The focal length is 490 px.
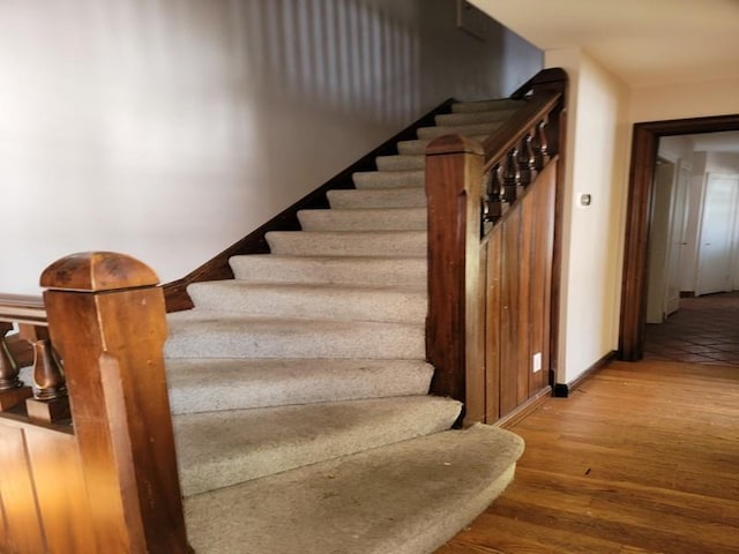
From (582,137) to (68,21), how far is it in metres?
2.72

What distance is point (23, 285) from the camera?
6.33ft

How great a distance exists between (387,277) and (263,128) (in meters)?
1.21

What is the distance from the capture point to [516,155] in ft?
8.21

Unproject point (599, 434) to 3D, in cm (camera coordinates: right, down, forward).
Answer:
(119, 81, 254)

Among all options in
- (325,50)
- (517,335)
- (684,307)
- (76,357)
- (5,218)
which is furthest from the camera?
(684,307)

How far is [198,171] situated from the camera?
255 cm

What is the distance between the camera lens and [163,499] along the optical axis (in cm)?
106

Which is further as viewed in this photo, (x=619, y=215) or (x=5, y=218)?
(x=619, y=215)

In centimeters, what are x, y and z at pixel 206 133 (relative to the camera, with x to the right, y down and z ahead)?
(-86, -75, 258)

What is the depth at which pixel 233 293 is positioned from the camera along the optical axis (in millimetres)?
2514

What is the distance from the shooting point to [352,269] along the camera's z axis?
2508 millimetres

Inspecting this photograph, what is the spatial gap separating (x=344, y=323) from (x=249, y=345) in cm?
43

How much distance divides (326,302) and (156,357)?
1.34 m

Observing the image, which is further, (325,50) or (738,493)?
(325,50)

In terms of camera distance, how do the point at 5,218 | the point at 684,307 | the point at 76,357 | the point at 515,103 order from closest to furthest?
the point at 76,357
the point at 5,218
the point at 515,103
the point at 684,307

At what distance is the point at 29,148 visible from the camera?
1.90m

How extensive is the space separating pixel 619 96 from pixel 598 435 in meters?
2.43

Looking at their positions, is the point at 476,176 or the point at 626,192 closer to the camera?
the point at 476,176

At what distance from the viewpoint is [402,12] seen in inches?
155

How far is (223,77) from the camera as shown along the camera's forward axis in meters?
2.64

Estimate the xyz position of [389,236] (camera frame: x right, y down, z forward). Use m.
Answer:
(0.11, -0.22, 2.67)

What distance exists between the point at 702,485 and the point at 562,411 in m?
0.88
